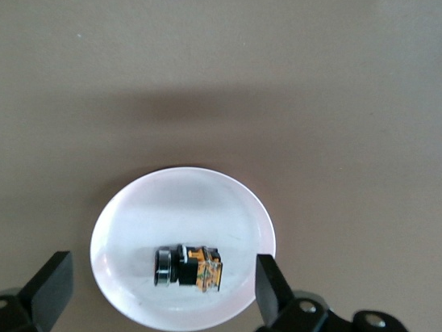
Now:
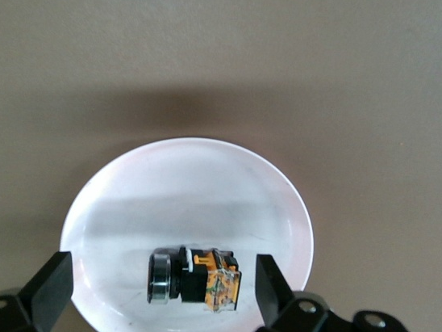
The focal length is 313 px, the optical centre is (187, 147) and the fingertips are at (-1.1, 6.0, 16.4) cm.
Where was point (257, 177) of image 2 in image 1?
[235, 194]
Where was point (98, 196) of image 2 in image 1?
[118, 208]
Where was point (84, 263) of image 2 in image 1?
[106, 257]
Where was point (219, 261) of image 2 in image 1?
[207, 255]
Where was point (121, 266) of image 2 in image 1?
[133, 259]
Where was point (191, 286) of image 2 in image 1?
[186, 273]
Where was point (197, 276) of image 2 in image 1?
[190, 266]
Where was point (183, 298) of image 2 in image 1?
[180, 282]
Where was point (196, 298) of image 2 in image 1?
[190, 282]
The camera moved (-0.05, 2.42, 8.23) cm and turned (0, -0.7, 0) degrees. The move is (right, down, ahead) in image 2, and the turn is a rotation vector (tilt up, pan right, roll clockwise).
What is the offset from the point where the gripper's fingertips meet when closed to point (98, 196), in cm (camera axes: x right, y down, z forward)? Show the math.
Same point in image 1: (118, 208)
Lens distortion: small
With the camera's turn undone = (118, 208) rotated by (0, 0.7, 0) degrees = (122, 208)
Shift in x = 122 - 98 = 24 px
Pixels from centre = 122 - 187 = -65 px
Depth = (focal length × move right - pixels from centre × move ahead) / shift = (313 × (-0.05) - (-65) × 8.23) / 24 = (-15.65 - (-534.95)) / 24 = 519.3 / 24 = 21.6 cm
Right of the camera = (x - centre x) × depth / focal length = (98 - 187) × 21.6 / 313 = -6.1 cm
Down from the camera = (y - centre y) × depth / focal length = (196 - 147) × 21.6 / 313 = 3.4 cm
Offset = (right, down, depth) - fingertips = (-6.1, 3.4, 21.6) - (-1.1, 6.0, 16.4) = (-5.0, -2.6, 5.2) cm
If I closed now, would that point be between the fingertips? no
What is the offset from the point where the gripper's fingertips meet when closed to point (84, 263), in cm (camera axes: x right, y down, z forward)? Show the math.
Same point in image 1: (106, 257)
Lens distortion: small
With the camera's turn undone = (106, 257) rotated by (0, 0.7, 0) degrees = (110, 257)
Shift in x = 110 - 84 = 26 px
Pixels from centre = 110 - 187 = -77 px
Depth = (focal length × move right - pixels from centre × move ahead) / shift = (313 × (-0.05) - (-77) × 8.23) / 26 = (-15.65 - (-633.71)) / 26 = 618.06 / 26 = 23.8 cm
Right of the camera = (x - centre x) × depth / focal length = (84 - 187) × 23.8 / 313 = -7.8 cm
Down from the camera = (y - centre y) × depth / focal length = (263 - 147) × 23.8 / 313 = 8.8 cm
Offset = (right, down, depth) - fingertips = (-7.8, 8.8, 23.8) - (-1.1, 6.0, 16.4) = (-6.7, 2.8, 7.4) cm
If I closed now, would that point be between the fingertips? no
